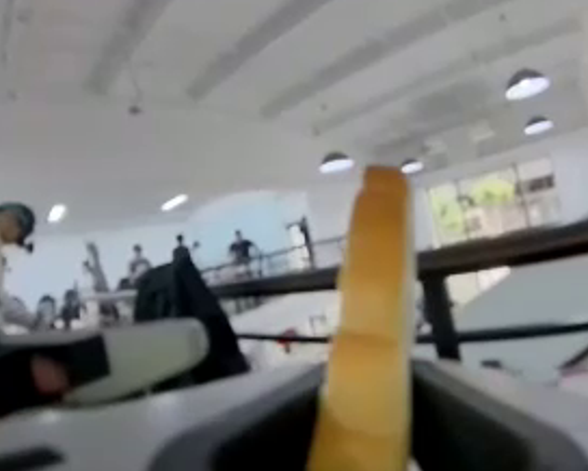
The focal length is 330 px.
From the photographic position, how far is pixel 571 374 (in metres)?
0.442

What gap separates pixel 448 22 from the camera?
10.985 feet

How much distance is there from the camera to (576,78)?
3.931 meters

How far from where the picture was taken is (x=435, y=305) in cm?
72.6

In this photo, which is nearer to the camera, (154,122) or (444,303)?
(444,303)

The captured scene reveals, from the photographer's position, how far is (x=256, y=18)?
3423mm

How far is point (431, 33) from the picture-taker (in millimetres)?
3612

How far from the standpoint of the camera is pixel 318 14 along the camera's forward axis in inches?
132.66

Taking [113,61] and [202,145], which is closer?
[113,61]

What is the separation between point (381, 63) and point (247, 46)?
2.027m

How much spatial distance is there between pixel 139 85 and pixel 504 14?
5.211 m

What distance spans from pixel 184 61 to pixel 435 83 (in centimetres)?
400.7

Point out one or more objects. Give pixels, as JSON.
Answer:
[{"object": "slice", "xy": [370, 307]}]

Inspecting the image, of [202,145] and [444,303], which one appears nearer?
[444,303]

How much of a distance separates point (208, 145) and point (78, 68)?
236.3 cm

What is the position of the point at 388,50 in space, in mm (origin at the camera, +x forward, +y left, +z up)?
(4072, -1261, 2658)

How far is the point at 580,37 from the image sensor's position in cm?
319.6

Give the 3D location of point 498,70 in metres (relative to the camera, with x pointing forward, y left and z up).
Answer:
(4.393, -3.398, 2.848)
